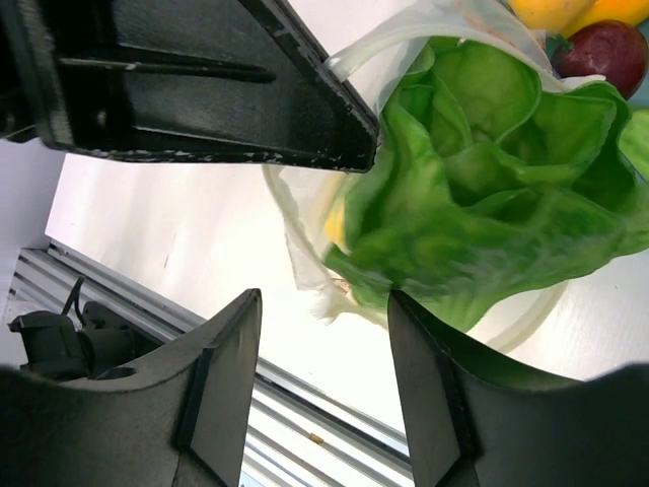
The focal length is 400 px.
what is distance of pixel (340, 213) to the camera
approx. 5.5 in

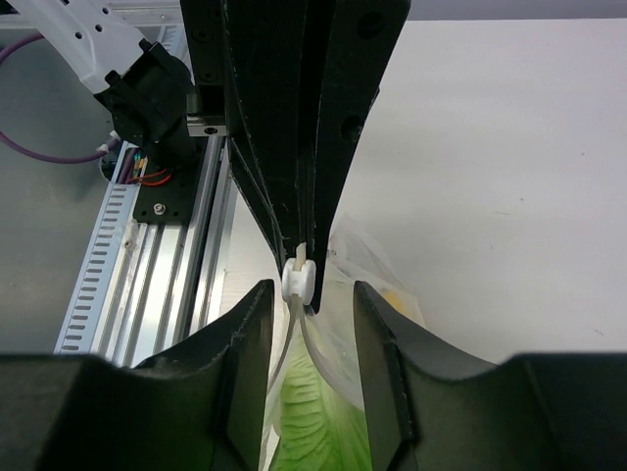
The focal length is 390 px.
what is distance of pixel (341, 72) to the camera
approx. 4.4 in

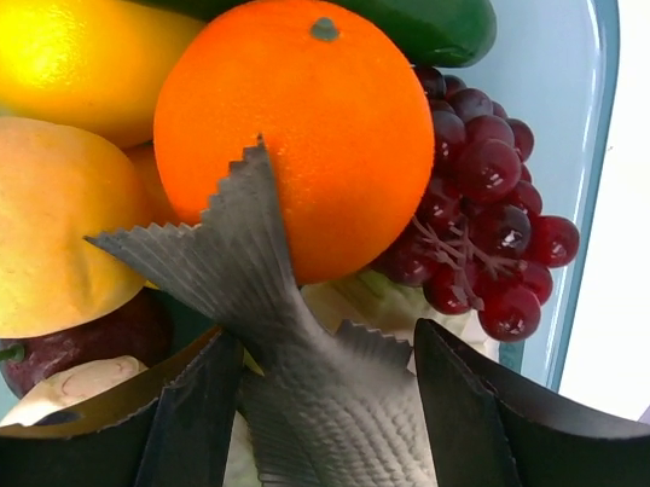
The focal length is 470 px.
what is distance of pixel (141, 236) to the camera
approx. 4.1 in

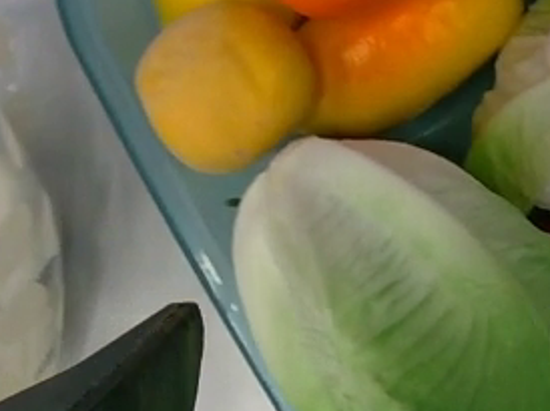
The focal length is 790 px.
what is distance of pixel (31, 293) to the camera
approx. 13.6 in

